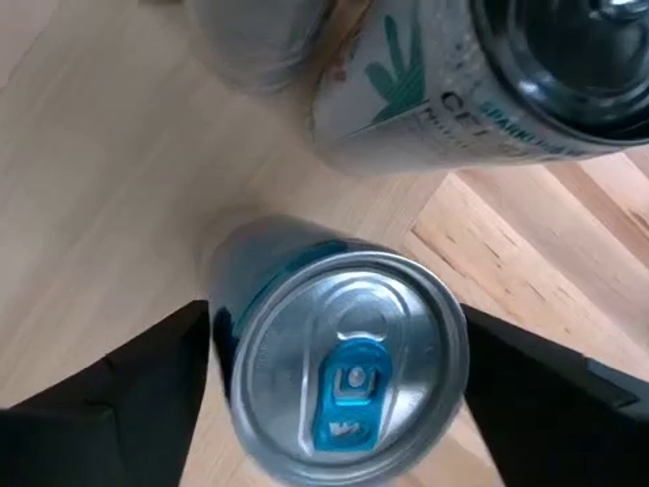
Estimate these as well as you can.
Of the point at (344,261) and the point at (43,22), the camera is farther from the point at (43,22).
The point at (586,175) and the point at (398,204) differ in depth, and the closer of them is the point at (398,204).
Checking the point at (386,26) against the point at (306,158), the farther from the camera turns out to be the point at (306,158).
